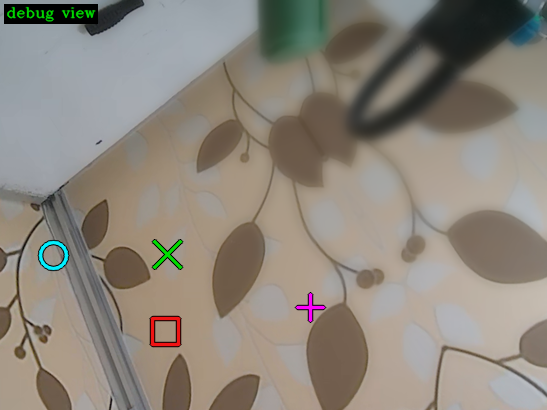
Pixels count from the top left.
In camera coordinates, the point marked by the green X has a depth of 76.6 centimetres.
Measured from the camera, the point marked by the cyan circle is 77.7 centimetres away.
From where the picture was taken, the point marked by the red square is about 75.0 centimetres away.
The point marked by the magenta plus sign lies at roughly 68.0 centimetres from the camera.
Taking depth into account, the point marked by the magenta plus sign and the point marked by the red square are 25.8 centimetres apart.
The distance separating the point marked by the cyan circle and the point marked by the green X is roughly 20.4 centimetres.
